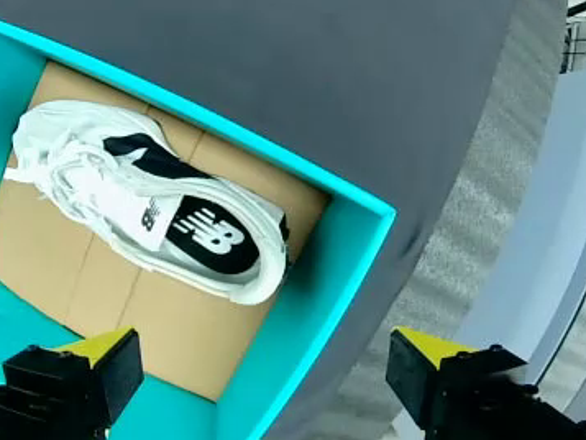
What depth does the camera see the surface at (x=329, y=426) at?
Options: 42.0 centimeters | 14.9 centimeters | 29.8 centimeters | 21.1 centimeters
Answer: 42.0 centimeters
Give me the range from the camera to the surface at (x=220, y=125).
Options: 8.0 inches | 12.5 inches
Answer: 8.0 inches
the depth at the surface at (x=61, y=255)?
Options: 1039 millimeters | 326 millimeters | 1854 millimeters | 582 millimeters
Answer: 326 millimeters
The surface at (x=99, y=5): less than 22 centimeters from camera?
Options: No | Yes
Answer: No
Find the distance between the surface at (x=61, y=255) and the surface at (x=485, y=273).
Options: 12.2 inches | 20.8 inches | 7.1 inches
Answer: 20.8 inches
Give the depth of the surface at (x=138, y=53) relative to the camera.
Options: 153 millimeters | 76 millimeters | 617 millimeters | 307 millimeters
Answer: 307 millimeters
